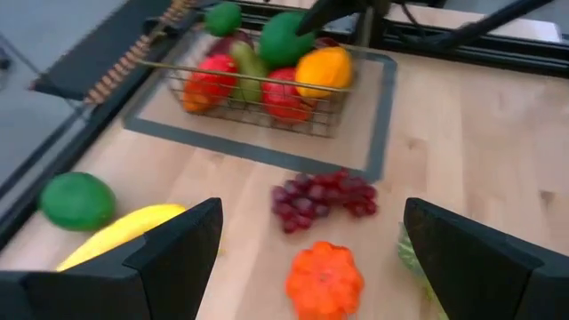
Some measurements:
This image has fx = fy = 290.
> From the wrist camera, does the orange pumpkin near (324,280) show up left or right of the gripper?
right
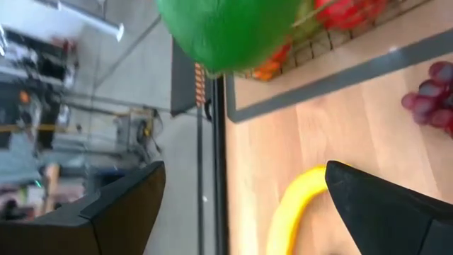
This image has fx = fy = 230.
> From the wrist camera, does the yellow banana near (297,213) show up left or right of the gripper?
right
